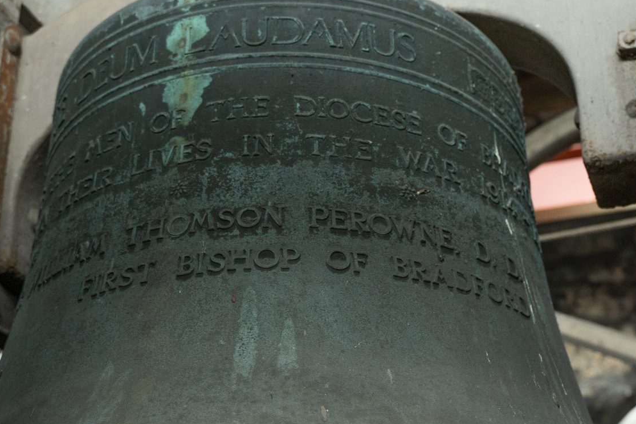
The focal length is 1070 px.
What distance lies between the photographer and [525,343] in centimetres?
116

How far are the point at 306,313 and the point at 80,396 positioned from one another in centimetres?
23

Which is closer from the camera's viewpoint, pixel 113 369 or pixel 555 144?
pixel 113 369

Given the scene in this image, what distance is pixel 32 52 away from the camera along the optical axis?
8.05 feet

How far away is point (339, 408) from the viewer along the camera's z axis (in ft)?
3.15

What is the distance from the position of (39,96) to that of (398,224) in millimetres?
1437

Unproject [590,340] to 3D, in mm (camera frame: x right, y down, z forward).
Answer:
(1235, 580, 4768)

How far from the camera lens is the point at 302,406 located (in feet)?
3.14

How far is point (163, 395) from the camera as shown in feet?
3.24

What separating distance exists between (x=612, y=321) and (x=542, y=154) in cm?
227

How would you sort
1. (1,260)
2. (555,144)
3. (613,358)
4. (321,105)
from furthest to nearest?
(613,358)
(555,144)
(1,260)
(321,105)

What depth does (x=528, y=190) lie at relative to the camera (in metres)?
1.39

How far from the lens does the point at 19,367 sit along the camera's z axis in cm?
117

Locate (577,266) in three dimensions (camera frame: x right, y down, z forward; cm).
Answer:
(158, 33, 646)

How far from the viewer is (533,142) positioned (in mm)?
4442

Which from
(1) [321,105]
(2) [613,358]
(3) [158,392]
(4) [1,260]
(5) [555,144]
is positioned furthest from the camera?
(2) [613,358]

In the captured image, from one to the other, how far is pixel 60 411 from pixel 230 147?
326 mm

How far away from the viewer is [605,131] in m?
1.94

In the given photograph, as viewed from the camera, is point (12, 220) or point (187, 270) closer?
point (187, 270)

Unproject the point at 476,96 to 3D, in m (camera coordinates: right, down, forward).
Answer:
(0.20, -0.14, 1.33)

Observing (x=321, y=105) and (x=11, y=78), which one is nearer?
(x=321, y=105)

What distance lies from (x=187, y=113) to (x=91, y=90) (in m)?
0.20

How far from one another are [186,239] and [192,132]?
0.13 m
